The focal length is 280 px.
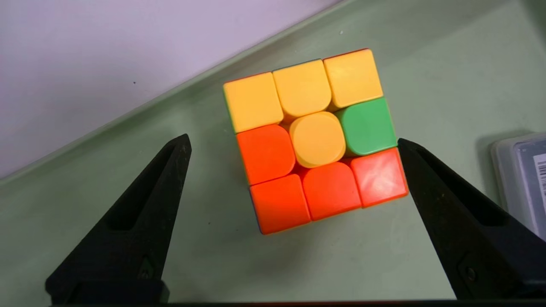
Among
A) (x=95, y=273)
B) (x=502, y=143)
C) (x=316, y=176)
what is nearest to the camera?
(x=95, y=273)

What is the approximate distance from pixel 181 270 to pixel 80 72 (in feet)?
0.413

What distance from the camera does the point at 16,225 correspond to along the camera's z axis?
0.482ft

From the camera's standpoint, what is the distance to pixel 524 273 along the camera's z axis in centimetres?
6.2

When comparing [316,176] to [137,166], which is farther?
[137,166]

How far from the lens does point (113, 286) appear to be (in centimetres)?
5.8

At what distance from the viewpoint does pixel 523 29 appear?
160 mm

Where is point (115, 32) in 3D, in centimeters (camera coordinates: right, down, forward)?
(-9.1, -7.1, 15.7)

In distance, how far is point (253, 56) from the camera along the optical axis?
0.504ft

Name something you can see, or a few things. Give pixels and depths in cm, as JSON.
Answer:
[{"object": "puzzle cube", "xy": [328, 187], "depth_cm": 9.8}]

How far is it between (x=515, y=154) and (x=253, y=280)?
15.4cm

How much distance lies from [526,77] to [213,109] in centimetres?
18.3

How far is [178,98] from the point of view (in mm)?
151

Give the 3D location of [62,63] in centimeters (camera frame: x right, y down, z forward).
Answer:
(-12.0, -5.3, 15.6)

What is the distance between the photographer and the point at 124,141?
0.150 metres

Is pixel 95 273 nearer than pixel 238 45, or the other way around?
pixel 95 273

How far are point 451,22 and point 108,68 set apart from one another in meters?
0.200

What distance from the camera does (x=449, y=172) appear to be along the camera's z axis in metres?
0.094
